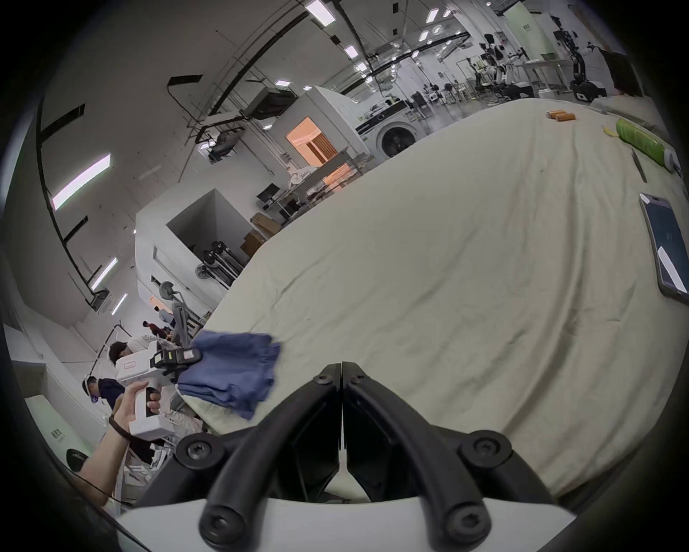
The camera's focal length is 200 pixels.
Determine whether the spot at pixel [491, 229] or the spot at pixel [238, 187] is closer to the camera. The spot at pixel [491, 229]
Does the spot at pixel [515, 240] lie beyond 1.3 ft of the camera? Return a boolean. False
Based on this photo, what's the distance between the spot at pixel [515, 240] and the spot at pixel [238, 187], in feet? 22.4 ft
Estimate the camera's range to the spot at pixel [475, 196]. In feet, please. 1.0 ft
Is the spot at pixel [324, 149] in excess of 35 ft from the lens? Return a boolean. False
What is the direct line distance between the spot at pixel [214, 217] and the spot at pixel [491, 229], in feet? 23.1 ft
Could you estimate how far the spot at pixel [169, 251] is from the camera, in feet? 11.5 ft
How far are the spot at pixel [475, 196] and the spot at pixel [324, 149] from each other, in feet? 24.5 ft
